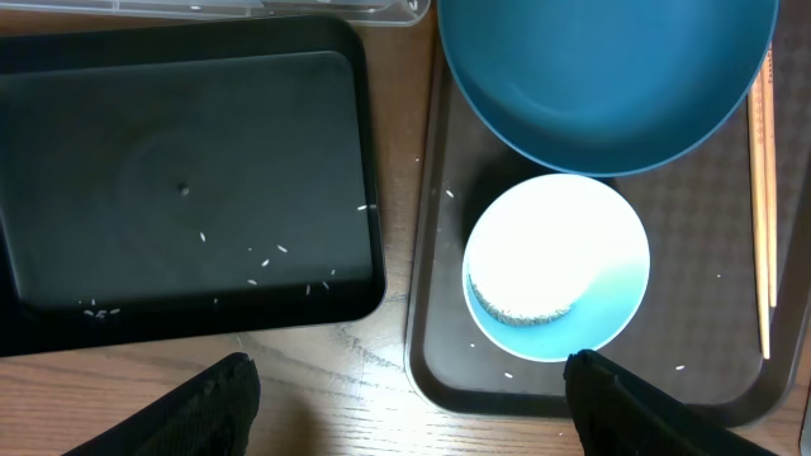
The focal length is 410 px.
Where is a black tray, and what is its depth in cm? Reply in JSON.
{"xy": [186, 128], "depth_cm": 27.8}
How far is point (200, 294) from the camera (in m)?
0.295
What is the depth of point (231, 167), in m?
0.284
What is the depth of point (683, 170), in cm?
29.8
